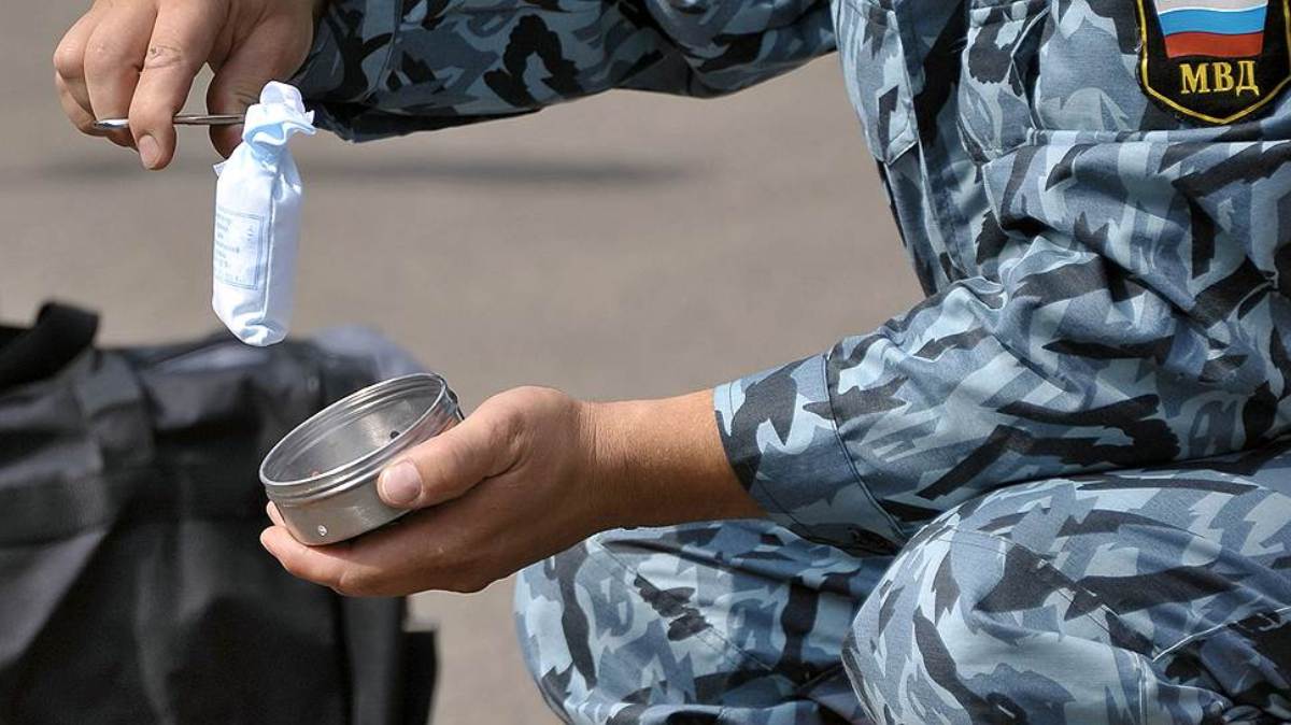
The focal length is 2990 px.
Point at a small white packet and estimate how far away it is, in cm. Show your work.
Position in the image: (259, 221)
Edges: (246, 342), (275, 82)
Apparent size = √((275 - 246)² + (342 - 82)²) = 262 px
Real size ≈ 12.3 cm
Depth = focal length · real size / apparent size = 2990 · 12.3 / 262 = 140.4 cm
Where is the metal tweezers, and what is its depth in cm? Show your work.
Position in the image: (179, 121)
Edges: (95, 124), (245, 116)
Apparent size = √((245 - 95)² + (124 - 116)²) = 150 px
Real size ≈ 7.2 cm
Depth = focal length · real size / apparent size = 2990 · 7.2 / 150 = 143.5 cm
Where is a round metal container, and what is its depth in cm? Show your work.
Position in the image: (353, 455)
Edges: (283, 517), (440, 378)
Apparent size = √((440 - 283)² + (517 - 378)²) = 210 px
Real size ≈ 9.8 cm
Depth = focal length · real size / apparent size = 2990 · 9.8 / 210 = 139.5 cm
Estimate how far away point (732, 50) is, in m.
1.611
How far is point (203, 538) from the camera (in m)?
1.701
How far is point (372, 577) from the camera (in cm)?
135.3
